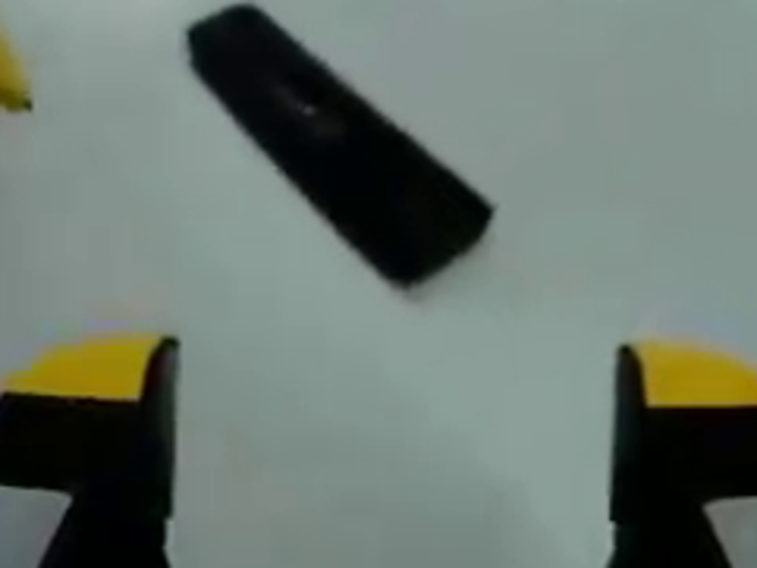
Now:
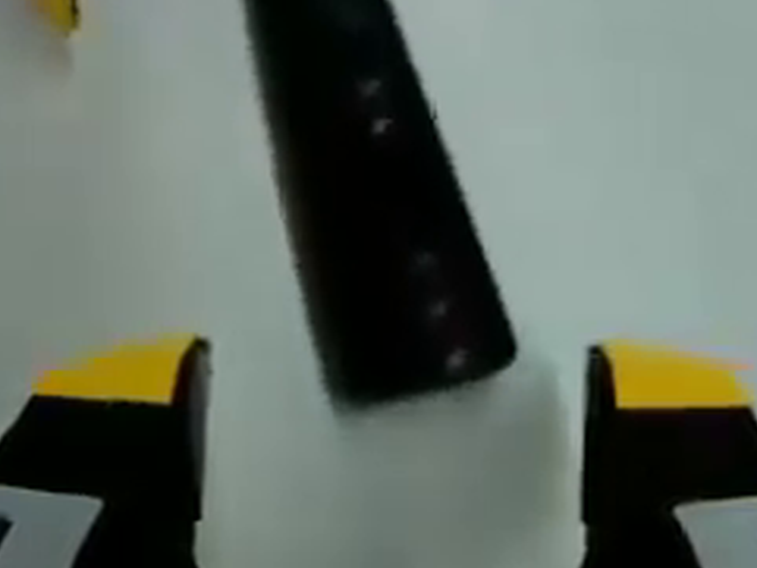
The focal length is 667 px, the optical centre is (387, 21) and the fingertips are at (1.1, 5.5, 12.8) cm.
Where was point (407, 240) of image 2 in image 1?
[394, 191]
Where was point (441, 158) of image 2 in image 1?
[397, 136]
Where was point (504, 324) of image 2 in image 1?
[478, 213]
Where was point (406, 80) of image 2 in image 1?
[346, 99]
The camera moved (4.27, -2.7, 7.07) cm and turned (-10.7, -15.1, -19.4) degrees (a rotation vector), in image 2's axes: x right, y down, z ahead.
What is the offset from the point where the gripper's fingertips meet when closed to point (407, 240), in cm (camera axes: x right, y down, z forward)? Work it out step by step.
In image 1: (394, 191)
Lens distortion: small
With the camera's turn undone = (394, 191) rotated by (10.7, 15.1, 19.4) degrees = (532, 90)
Shift in y = 90 - 240 = -150 px
Pixels from centre = 90 - 21 = 69 px
Depth = (focal length × move down - pixels from centre × move ahead) / shift = (667 × (-2.7) - 69 × 7.07) / (-150) = (-1800.9 - 487.83) / (-150) = -2288.73 / (-150) = 15.3 cm
Right of the camera ≈ 0.5 cm
Down from the camera ≈ 5.2 cm
From the fingertips = (right, down, depth) - fingertips = (0.5, 5.2, 15.3) - (1.1, 5.5, 12.8) = (-0.6, -0.3, 2.5) cm
Between the fingers? no
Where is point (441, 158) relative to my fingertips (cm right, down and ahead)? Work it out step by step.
In image 1: (397, 136)
Lens distortion: small
With the camera's turn undone = (397, 136) rotated by (10.7, 15.1, 19.4) degrees = (554, 41)
Shift in y = 41 - 158 = -117 px
Pixels from centre = 41 - 21 = 20 px
Depth = (focal length × move down - pixels from centre × move ahead) / shift = (667 × (-2.7) - 20 × 7.07) / (-117) = (-1800.9 - 141.4) / (-117) = -1942.3 / (-117) = 16.6 cm
Right of the camera = (x - centre x) × depth / focal length = (441 - 387) × 16.6 / 667 = 1.3 cm
Down from the camera = (y - centre y) × depth / focal length = (158 - 21) × 16.6 / 667 = 3.4 cm
From the fingertips = (right, down, depth) - fingertips = (1.3, 3.4, 16.6) - (1.1, 5.5, 12.8) = (0.2, -2.1, 3.8) cm
Between the fingers? no
